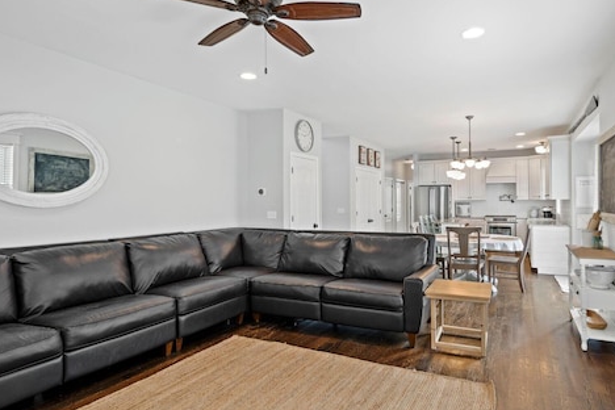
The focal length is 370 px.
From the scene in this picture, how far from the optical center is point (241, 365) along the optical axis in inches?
112

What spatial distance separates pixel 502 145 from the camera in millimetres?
8043

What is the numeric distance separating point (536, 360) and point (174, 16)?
378 centimetres

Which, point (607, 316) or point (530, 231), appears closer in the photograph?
point (607, 316)

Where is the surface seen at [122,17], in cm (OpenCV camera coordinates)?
(-132, -135, 287)

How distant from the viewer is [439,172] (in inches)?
357

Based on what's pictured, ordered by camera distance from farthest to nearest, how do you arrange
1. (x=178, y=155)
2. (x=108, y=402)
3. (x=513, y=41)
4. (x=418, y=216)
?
(x=418, y=216), (x=178, y=155), (x=513, y=41), (x=108, y=402)

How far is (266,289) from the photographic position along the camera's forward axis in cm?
380

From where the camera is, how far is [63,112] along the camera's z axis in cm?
363

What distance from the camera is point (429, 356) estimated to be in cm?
290

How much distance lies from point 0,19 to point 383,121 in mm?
4557

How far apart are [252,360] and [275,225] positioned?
2642 millimetres

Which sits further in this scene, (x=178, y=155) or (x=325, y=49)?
(x=178, y=155)

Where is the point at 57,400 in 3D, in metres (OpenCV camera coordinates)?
(-1.60, 1.26, 2.49)

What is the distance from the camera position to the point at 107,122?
398 centimetres

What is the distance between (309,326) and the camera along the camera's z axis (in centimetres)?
382

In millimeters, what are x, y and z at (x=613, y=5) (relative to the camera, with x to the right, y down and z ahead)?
(2086, -1354, 2407)

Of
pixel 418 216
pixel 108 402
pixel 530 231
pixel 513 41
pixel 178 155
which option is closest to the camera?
pixel 108 402

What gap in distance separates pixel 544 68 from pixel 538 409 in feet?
10.3

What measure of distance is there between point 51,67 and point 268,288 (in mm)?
2784

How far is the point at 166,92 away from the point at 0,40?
1572mm

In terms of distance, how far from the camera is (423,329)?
11.0ft

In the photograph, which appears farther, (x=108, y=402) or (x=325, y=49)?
(x=325, y=49)
